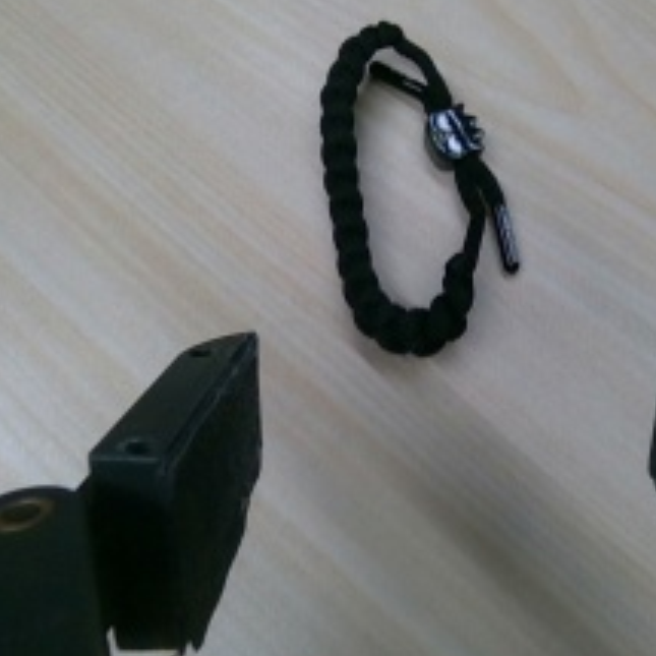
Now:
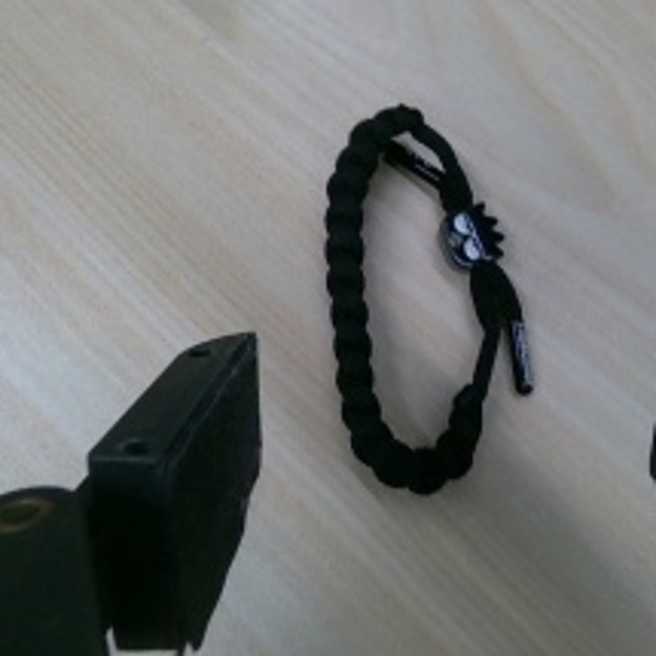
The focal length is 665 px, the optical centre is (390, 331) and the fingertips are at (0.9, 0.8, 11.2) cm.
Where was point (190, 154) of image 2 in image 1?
[195, 85]
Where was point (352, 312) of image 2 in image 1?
[348, 201]
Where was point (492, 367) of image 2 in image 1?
[480, 245]
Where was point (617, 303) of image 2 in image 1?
[593, 189]
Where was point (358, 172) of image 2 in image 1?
[347, 77]
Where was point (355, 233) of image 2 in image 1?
[348, 131]
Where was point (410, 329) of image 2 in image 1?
[403, 221]
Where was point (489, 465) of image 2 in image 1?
[485, 344]
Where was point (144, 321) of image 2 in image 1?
[161, 230]
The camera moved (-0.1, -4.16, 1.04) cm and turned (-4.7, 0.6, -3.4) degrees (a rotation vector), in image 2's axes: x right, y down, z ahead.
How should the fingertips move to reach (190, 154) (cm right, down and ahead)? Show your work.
Same point in image 1: (195, 85)
Lens distortion: small
With the camera's turn undone = (195, 85) rotated by (4.7, -0.6, 3.4) degrees = (198, 8)
Shift in y = 8 - 154 = -146 px
Pixels from centre = 8 - 331 = -323 px
Depth = (focal length * move down - pixels from centre * move ahead) / shift = (665 * (-4.16) - (-323) * 1.04) / (-146) = (-2766.4 - (-335.92)) / (-146) = -2430.48 / (-146) = 16.6 cm
Right of the camera = (x - centre x) * depth / focal length = (190 - 390) * 16.6 / 665 = -5.0 cm
Down from the camera = (y - centre y) * depth / focal length = (154 - 331) * 16.6 / 665 = -4.4 cm
From the fingertips = (right, down, depth) - fingertips = (-5.0, -4.4, 16.6) - (0.9, 0.8, 11.2) = (-5.9, -5.2, 5.4) cm
Between the fingers? no
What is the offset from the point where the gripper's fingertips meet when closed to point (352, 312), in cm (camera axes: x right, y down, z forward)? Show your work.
Same point in image 1: (348, 201)
Lens distortion: small
With the camera's turn undone = (348, 201) rotated by (4.7, -0.6, 3.4) degrees = (350, 141)
Shift in y = 141 - 312 = -171 px
Pixels from centre = 141 - 331 = -190 px
Depth = (focal length * move down - pixels from centre * move ahead) / shift = (665 * (-4.16) - (-190) * 1.04) / (-171) = (-2766.4 - (-197.6)) / (-171) = -2568.8 / (-171) = 15.0 cm
Right of the camera = (x - centre x) * depth / focal length = (352 - 390) * 15.0 / 665 = -0.9 cm
Down from the camera = (y - centre y) * depth / focal length = (312 - 331) * 15.0 / 665 = -0.4 cm
From the fingertips = (right, down, depth) - fingertips = (-0.9, -0.4, 15.0) - (0.9, 0.8, 11.2) = (-1.8, -1.2, 3.8) cm
Between the fingers? no
